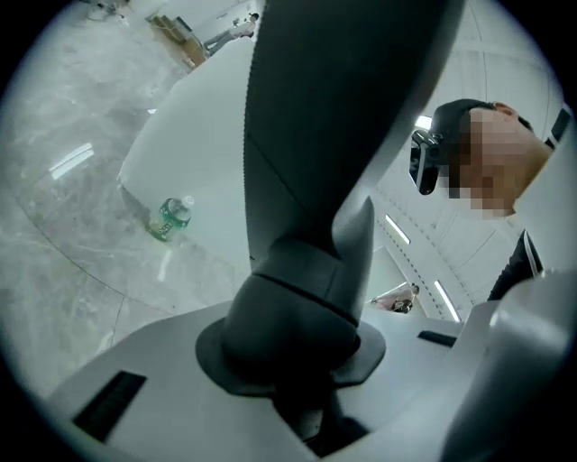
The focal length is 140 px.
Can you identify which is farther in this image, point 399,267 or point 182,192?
point 399,267

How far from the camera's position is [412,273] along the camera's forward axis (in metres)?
3.668

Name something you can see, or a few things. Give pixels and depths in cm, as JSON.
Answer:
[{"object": "green bottle", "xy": [172, 219], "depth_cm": 33.5}]

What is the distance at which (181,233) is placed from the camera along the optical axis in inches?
19.01

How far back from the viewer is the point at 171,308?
1.062 ft

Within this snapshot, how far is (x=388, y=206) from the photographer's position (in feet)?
13.177

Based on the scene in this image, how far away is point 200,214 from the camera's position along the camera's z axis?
1.439 ft

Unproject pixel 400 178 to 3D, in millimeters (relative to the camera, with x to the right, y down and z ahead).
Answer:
(2944, -1364, 2890)

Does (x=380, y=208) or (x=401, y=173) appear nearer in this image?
(x=401, y=173)

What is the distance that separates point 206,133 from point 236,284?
0.663 metres

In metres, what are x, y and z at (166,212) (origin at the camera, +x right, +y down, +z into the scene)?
(-0.361, -0.051, 0.320)

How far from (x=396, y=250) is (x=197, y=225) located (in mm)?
6118

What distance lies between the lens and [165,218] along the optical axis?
0.327 m

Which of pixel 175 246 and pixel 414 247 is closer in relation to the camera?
pixel 175 246

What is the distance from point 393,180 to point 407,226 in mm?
1461

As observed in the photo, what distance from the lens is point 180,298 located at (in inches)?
14.56

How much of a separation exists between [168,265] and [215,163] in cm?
38.6

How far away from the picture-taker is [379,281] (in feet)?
14.240
